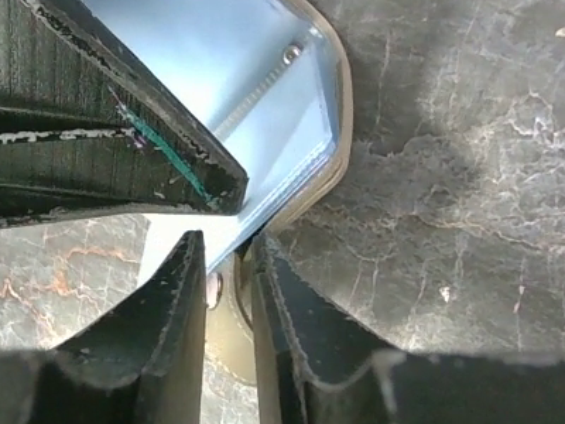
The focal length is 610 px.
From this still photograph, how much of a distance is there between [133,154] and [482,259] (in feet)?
0.32

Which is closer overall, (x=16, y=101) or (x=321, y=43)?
(x=16, y=101)

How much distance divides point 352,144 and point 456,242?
4.3cm

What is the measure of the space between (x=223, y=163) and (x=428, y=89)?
66 millimetres

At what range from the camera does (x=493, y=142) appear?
0.551 ft

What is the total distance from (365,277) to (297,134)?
0.168 ft

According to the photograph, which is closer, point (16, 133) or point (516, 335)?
point (16, 133)

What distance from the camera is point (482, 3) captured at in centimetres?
16.8

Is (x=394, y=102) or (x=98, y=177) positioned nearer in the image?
(x=98, y=177)

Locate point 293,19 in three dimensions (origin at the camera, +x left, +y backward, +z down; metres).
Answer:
(-0.003, -0.179, -0.057)

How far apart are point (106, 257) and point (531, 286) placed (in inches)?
6.67

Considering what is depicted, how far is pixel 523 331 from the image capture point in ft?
0.55

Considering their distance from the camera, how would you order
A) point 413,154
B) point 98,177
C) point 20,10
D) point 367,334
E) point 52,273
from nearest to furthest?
point 367,334, point 20,10, point 98,177, point 413,154, point 52,273

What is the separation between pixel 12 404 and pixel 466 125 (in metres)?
0.16

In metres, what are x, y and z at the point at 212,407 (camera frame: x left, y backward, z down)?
(0.026, -0.229, 0.072)

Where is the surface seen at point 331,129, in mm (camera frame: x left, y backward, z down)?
(-13, -168, -23)

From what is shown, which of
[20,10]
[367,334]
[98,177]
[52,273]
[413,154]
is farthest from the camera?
[52,273]

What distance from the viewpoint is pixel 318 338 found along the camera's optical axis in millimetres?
84

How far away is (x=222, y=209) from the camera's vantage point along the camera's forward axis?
162mm

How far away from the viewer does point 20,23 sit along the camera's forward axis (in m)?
0.12

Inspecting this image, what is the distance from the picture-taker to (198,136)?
146 millimetres

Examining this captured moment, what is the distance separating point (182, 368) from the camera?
3.33 inches

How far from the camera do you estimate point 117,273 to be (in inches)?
10.08
